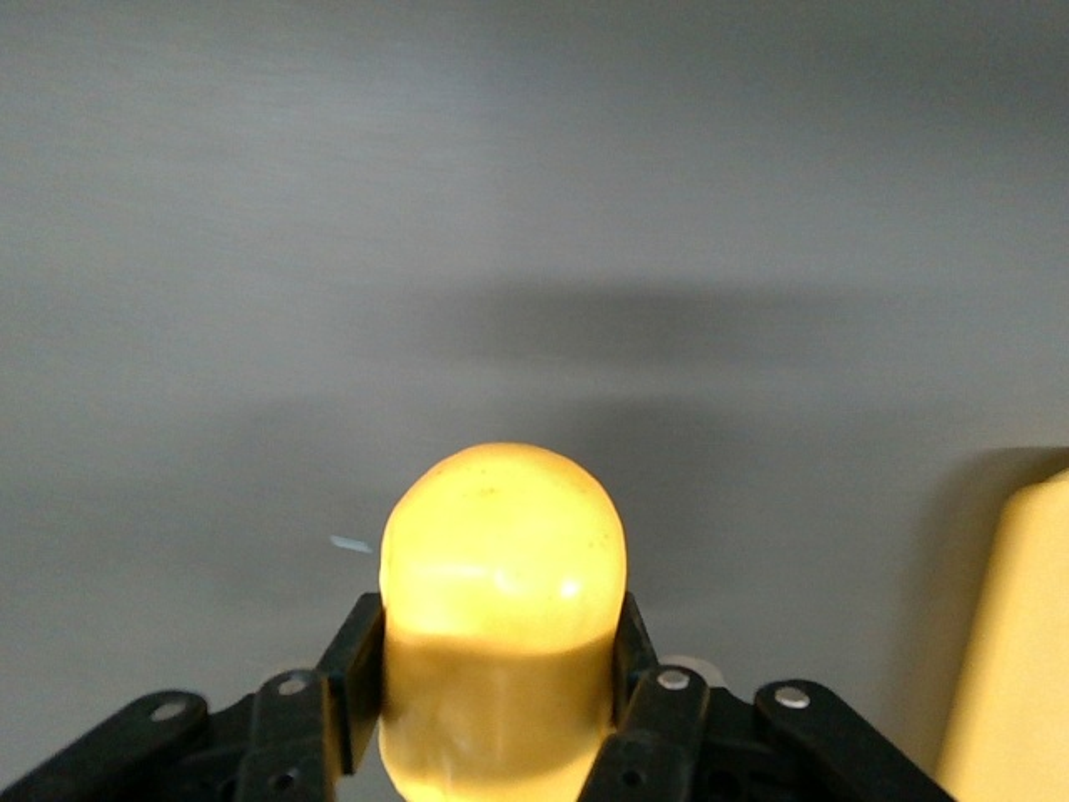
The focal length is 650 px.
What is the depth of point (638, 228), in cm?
24.7
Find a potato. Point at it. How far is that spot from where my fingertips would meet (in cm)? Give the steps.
Where the fingertips would meet: at (499, 653), depth ≈ 16.4 cm
Potato: at (501, 617), depth ≈ 13.2 cm
Forward = object depth - fingertip depth = 13.2 - 16.4 = -3.2 cm
Right of the fingertips ≈ 0.3 cm
Down from the fingertips ≈ -2.0 cm
Straight-line distance = sqrt(forward^2 + right^2 + down^2) = sqrt((-3.2)^2 + 0.3^2 + (-2.0)^2) = 3.8 cm
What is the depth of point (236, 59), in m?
0.220
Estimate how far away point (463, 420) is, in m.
0.264
